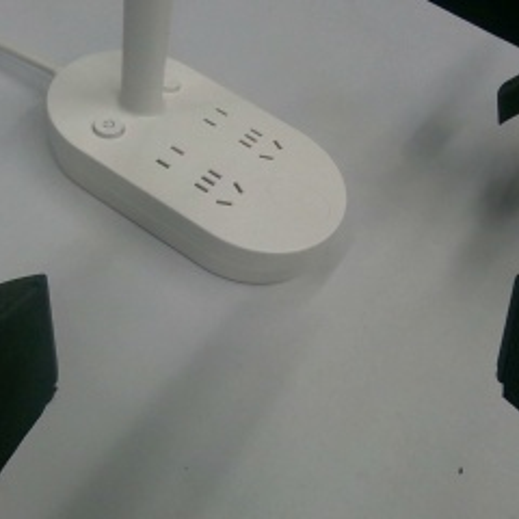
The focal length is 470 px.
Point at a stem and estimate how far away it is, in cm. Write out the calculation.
Pixel: (143, 55)
Endpoints: (123, 55), (165, 57)
Apparent size = sqrt((165 - 123)^2 + (57 - 55)^2) = 42 px
Physical size ≈ 2.0 cm
Distance = focal length * physical size / apparent size = 470 * 2.0 / 42 = 22.4 cm
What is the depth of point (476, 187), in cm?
33.4
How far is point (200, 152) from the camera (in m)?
0.252
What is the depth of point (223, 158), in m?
0.253
